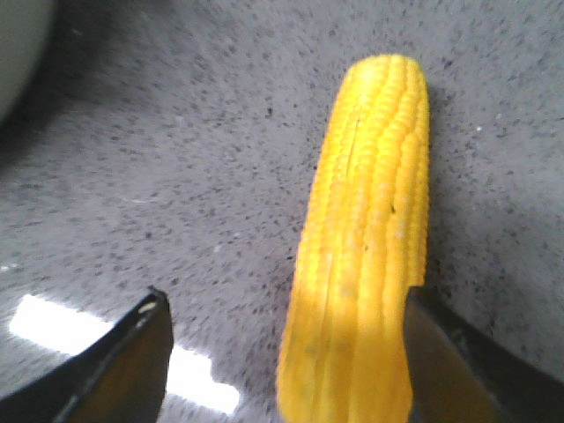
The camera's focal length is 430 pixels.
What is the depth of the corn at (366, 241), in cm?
16.9
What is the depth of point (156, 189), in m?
0.222
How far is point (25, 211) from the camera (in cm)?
22.3
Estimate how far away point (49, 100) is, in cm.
24.0
